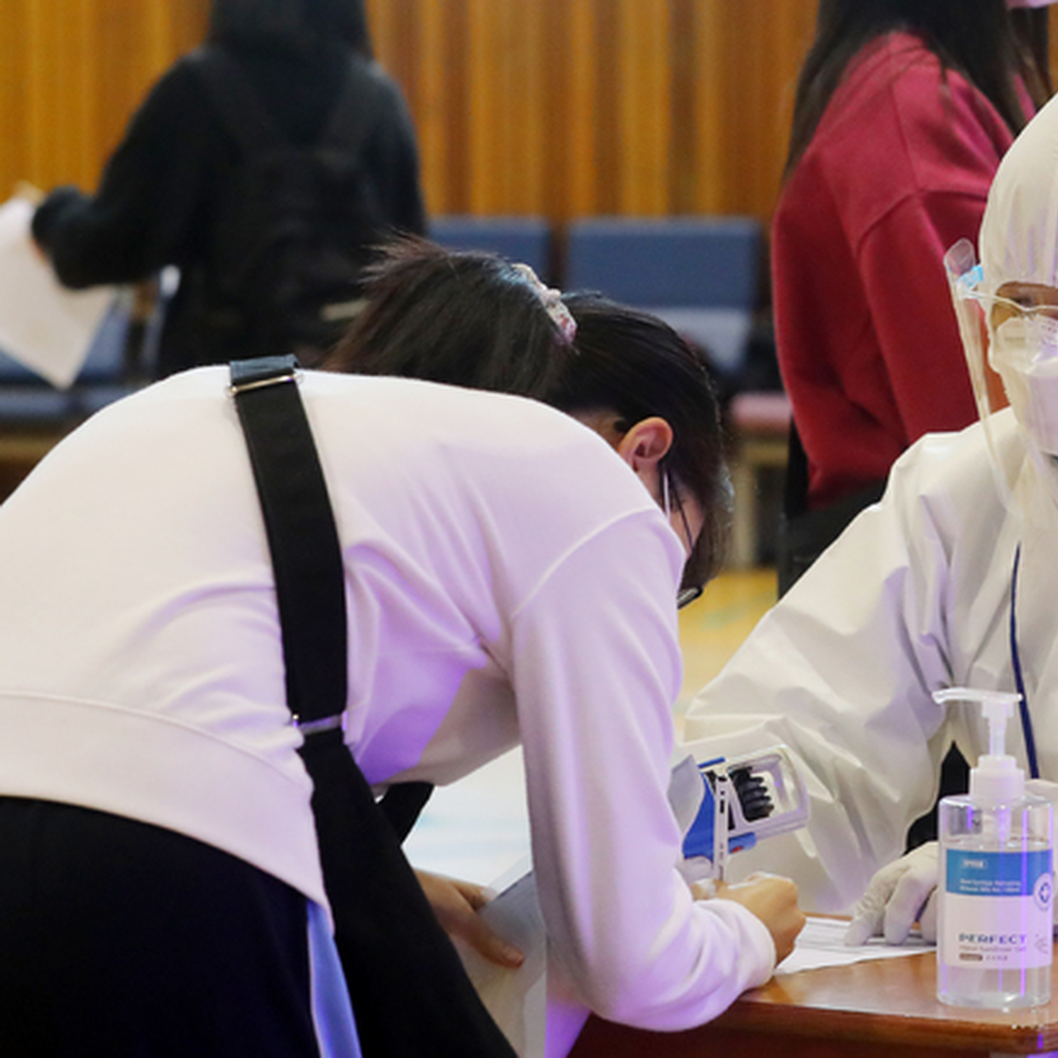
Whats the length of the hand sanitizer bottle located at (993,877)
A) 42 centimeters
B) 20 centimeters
B

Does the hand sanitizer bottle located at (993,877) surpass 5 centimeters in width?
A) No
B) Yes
B

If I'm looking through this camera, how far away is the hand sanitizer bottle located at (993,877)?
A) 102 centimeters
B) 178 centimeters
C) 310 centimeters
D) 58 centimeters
B

